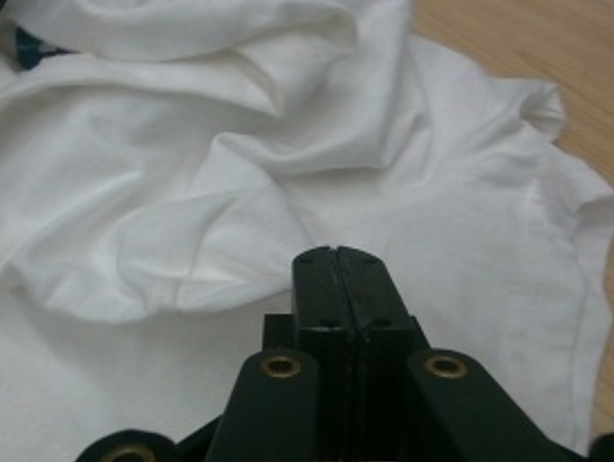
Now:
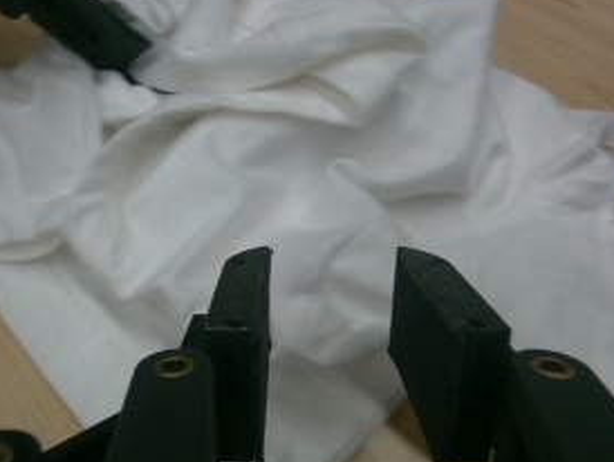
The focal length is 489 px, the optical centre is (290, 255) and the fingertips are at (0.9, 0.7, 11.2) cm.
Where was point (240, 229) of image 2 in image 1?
[117, 207]
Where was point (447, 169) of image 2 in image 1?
[353, 143]
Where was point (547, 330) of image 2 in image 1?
[454, 315]
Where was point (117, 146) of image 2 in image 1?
out of view
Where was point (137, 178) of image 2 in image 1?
[3, 152]
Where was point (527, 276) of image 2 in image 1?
[438, 256]
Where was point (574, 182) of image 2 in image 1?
[496, 157]
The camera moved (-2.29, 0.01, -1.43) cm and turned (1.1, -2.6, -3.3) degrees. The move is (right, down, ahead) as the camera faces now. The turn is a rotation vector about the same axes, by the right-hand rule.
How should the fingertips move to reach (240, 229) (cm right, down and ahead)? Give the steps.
Same point in image 1: (117, 207)
Lens distortion: small
Without the rotation = (117, 207) rotated by (-1.1, 2.6, 3.3) degrees = (145, 208)
Disparity in x = 145 - 240 = -95 px
Pixels from centre = 145 - 290 = -145 px
Depth = (focal length · move right - pixels from centre · move ahead) / disparity = (489 · (-2.29) - (-145) · (-1.43)) / (-95) = (-1119.81 - 207.35) / (-95) = -1327.16 / (-95) = 14.0 cm
Right of the camera = (x - centre x) · depth / focal length = (240 - 290) · 14.0 / 489 = -1.4 cm
Down from the camera = (y - centre y) · depth / focal length = (229 - 255) · 14.0 / 489 = -0.7 cm
Offset = (right, down, depth) - fingertips = (-1.4, -0.7, 14.0) - (0.9, 0.7, 11.2) = (-2.3, -1.4, 2.8) cm
Is that point where the fingertips would close? no
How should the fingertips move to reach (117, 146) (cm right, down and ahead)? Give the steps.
Same point in image 1: out of view, so can't triangulate
Depth ≈ 15.2 cm
Right of the camera = (x - centre x) · depth / focal length = (117 - 290) · 15.2 / 489 = -5.4 cm
Down from the camera = (y - centre y) · depth / focal length = (146 - 255) · 15.2 / 489 = -3.4 cm
Offset = (right, down, depth) - fingertips = (-5.4, -3.4, 15.2) - (0.9, 0.7, 11.2) = (-6.3, -4.1, 4.0) cm
Is that point where the fingertips would close? no
